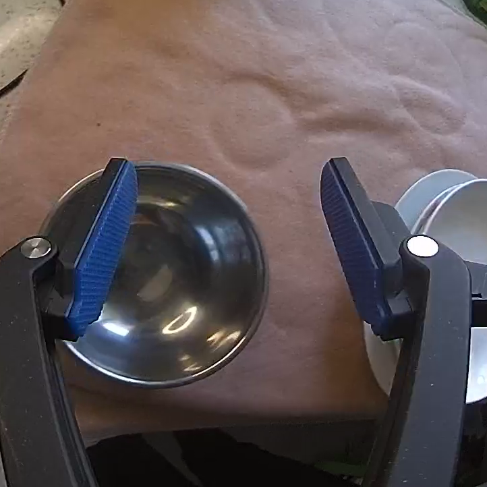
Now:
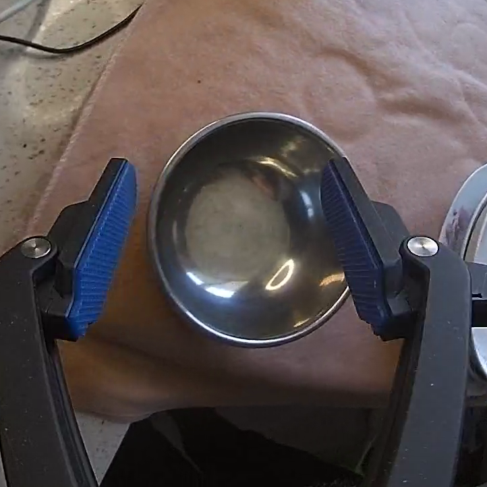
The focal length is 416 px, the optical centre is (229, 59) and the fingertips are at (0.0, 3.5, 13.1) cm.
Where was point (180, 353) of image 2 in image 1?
[104, 390]
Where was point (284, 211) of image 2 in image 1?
[187, 253]
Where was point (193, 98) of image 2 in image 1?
[92, 142]
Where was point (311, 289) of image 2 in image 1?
[210, 335]
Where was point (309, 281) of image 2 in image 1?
[209, 326]
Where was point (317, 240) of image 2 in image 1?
[221, 284]
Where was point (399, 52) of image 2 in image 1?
[322, 66]
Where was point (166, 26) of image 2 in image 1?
[63, 72]
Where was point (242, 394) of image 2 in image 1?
[176, 422]
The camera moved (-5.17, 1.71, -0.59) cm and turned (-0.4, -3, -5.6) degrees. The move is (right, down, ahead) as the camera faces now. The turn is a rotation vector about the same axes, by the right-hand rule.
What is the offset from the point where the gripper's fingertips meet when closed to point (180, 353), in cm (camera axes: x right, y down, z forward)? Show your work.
Same point in image 1: (104, 390)
Lens distortion: too large to triangulate
Depth by eye ≈ 18.5 cm
Right of the camera ≈ -2.7 cm
Down from the camera ≈ 16.2 cm
Offset = (right, down, depth) − fingertips = (-2.7, 16.2, 18.5) − (0.0, 3.5, 13.1) = (-2.7, 12.7, 5.4) cm
Between the fingers? no
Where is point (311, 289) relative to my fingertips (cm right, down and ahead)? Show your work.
Same point in image 1: (210, 335)
Lens distortion: too large to triangulate
Depth by eye ≈ 18.6 cm
Right of the camera ≈ 4.2 cm
Down from the camera ≈ 11.8 cm
Offset = (right, down, depth) − fingertips = (4.2, 11.8, 18.6) − (0.0, 3.5, 13.1) = (4.2, 8.3, 5.5) cm
Between the fingers? no
